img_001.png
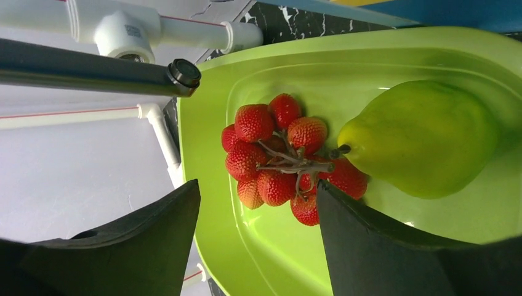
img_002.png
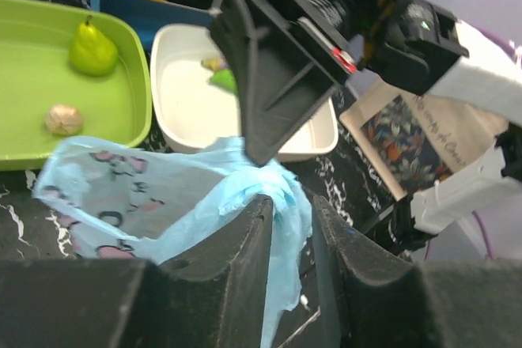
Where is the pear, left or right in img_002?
Left.
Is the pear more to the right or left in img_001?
Right.
